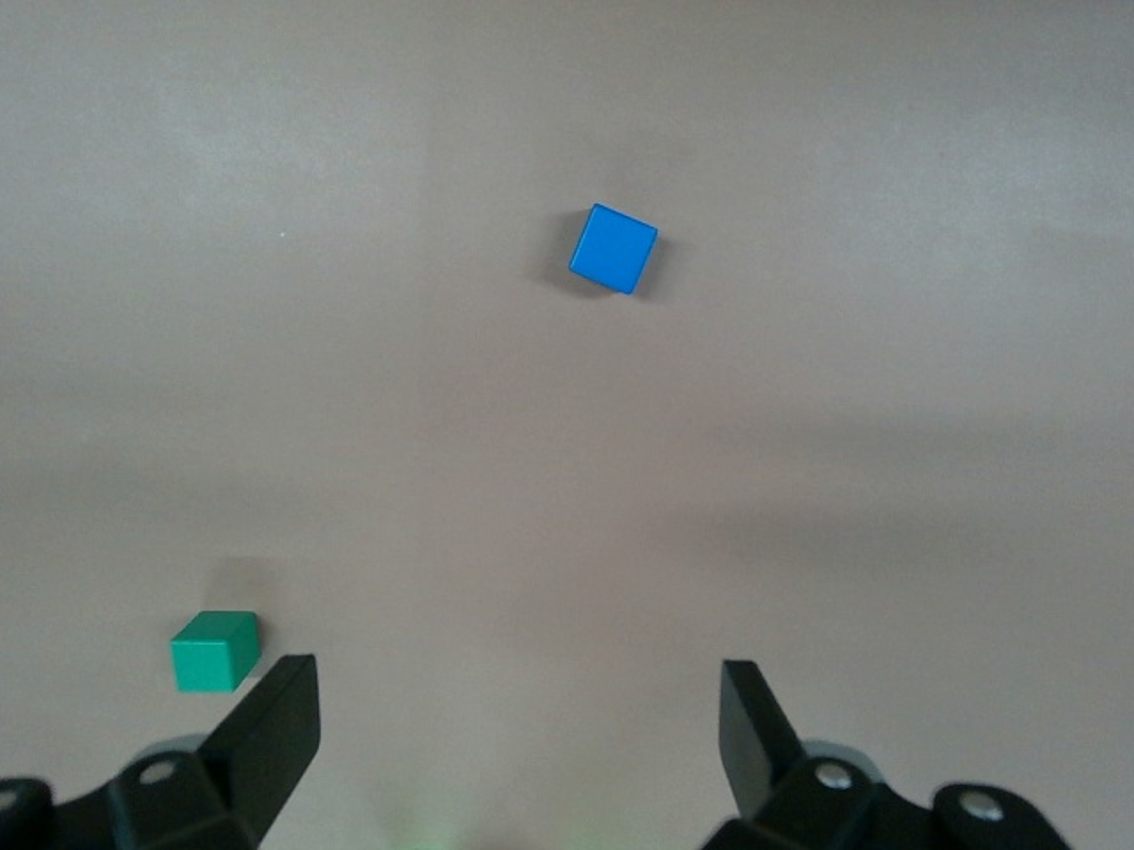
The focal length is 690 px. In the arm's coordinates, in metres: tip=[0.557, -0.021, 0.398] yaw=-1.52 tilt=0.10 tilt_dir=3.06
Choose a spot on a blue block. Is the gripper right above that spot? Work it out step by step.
Blue block: pixel (615, 243)
Where the gripper would land: (559, 395)
Gap right in the picture: about 0.043 m
Gap up in the picture: about 0.117 m
Picture right, in the arm's axes = (cos(yaw), sin(yaw)) = (cos(-1.52), sin(-1.52)) = (0.051, -0.999)
Picture up, in the arm's axes = (-sin(yaw), cos(yaw)) = (0.999, 0.051)
Move = gap right * picture right + gap up * picture up = 0.043 * (0.051, -0.999) + 0.117 * (0.999, 0.051) = (0.119, -0.037) m
Target = tip + move = (0.557, -0.021) + (0.119, -0.037) = (0.676, -0.058) m
Length of the move = sqrt(0.119^2 + (-0.037)^2) = 0.125 m
Lined up (within 0.02 m)? 0.125 >= 0.02, so no
